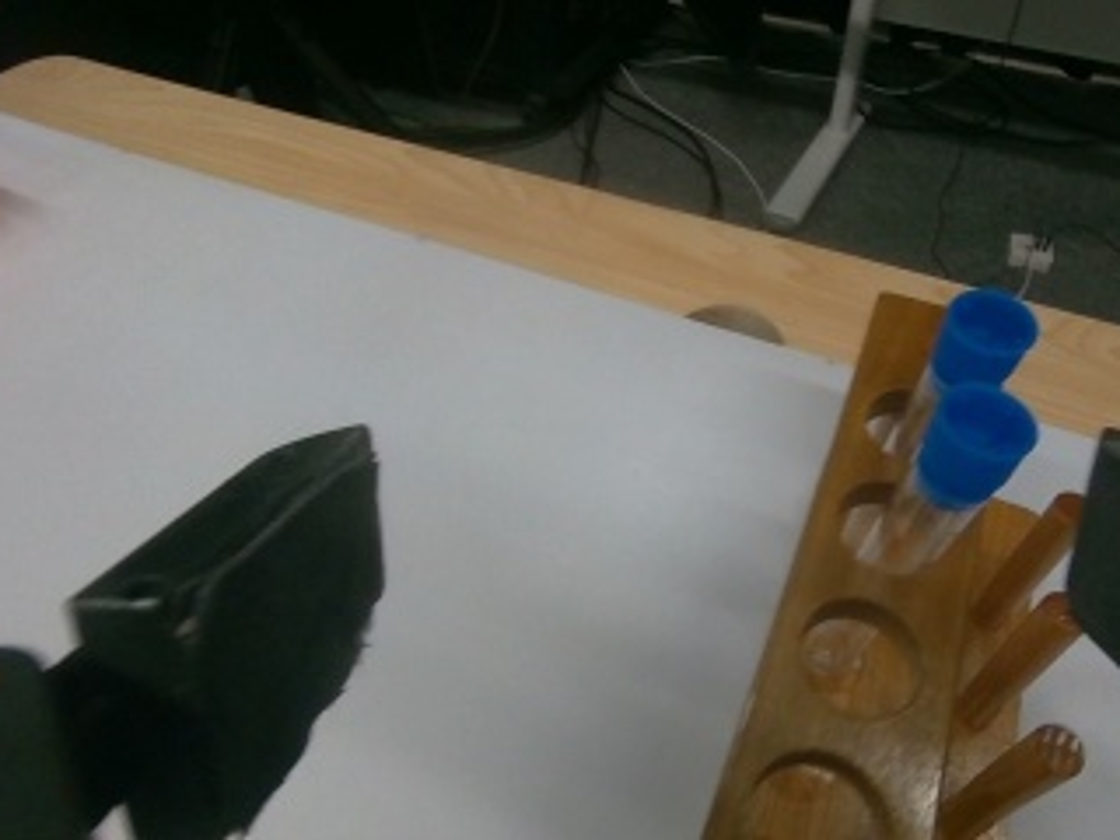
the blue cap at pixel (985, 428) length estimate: 0.8 inches
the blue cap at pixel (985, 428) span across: 0.6 inches
